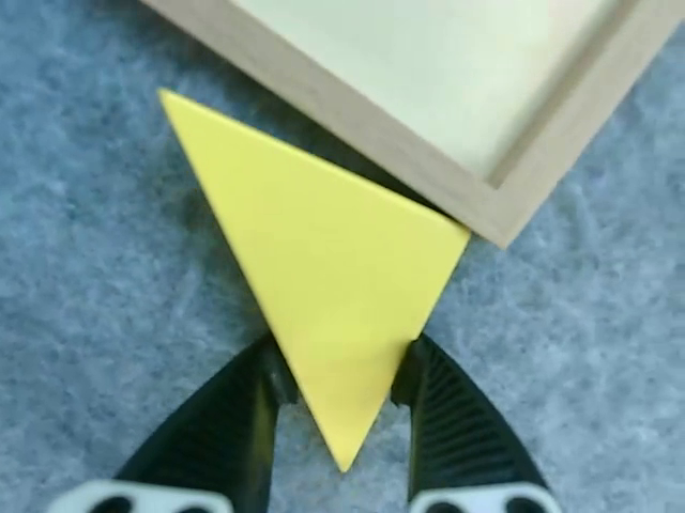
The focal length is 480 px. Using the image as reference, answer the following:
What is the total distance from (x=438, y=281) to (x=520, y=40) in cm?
5.3

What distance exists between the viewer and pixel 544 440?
129 mm

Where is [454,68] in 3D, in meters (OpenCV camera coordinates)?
(0.021, -0.039, 0.101)

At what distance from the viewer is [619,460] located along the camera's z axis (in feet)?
0.433

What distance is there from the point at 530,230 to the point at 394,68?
1.89 inches

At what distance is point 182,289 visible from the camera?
0.113 metres

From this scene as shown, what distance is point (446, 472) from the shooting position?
3.15 inches

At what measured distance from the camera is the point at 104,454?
0.125 meters

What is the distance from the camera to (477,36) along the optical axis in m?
0.099

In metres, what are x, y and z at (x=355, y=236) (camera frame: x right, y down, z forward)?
(0.000, -0.004, 0.099)

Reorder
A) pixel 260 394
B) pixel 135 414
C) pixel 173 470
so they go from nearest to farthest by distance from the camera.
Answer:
pixel 173 470, pixel 260 394, pixel 135 414

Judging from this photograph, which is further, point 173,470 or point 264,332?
point 264,332

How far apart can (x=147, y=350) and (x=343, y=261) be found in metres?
0.055

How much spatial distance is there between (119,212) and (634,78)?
0.366 ft

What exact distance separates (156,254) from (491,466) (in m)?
0.082

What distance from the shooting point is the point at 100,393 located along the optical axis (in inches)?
4.73

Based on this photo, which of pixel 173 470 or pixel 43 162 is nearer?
pixel 173 470

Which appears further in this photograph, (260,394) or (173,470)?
(260,394)

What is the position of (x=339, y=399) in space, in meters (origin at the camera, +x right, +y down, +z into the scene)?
(-0.004, 0.033, 0.112)

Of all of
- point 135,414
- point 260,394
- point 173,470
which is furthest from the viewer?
point 135,414

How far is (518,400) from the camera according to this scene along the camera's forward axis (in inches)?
4.94

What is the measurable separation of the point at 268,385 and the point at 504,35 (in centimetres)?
8.9

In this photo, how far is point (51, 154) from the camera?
0.341ft
